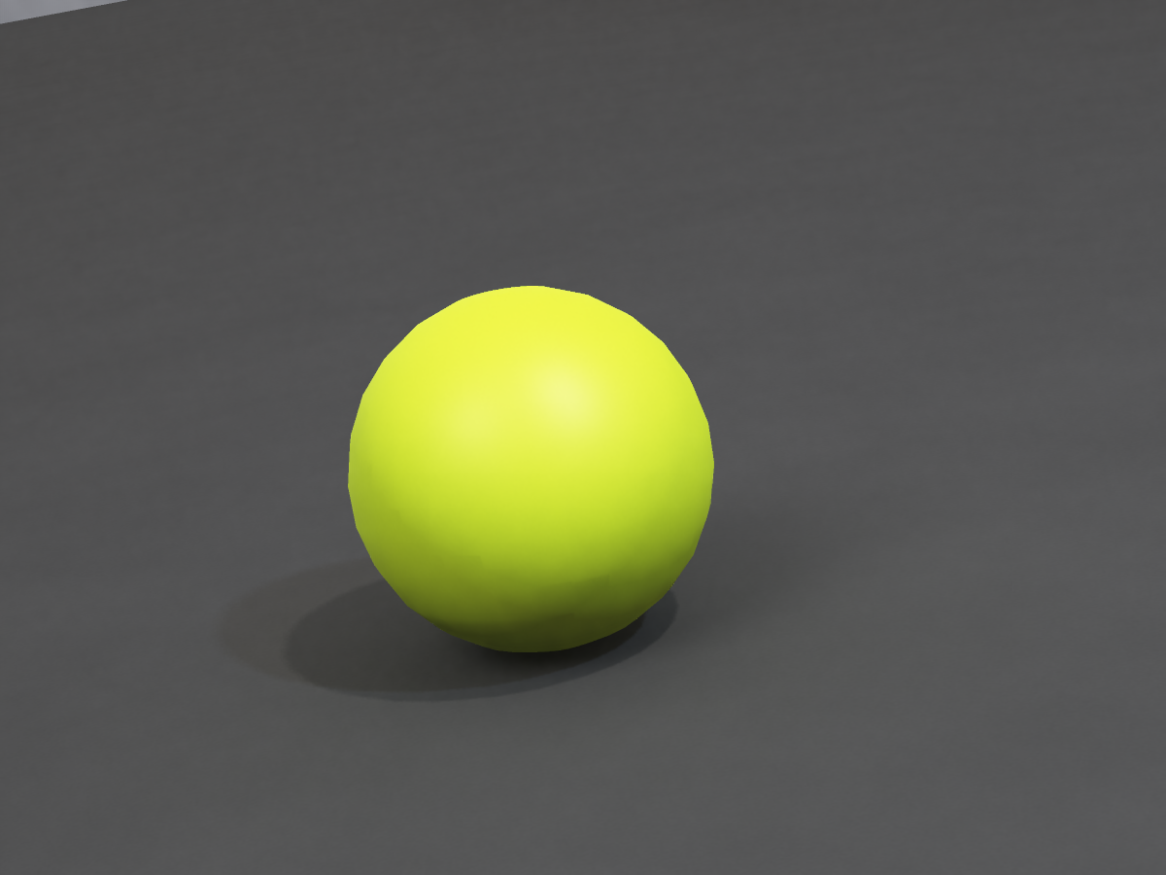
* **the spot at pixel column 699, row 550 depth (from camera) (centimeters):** 43.5
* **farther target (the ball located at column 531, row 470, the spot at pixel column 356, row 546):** spot at pixel column 356, row 546
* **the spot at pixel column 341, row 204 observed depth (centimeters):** 95.9
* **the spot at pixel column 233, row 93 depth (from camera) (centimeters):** 155.3
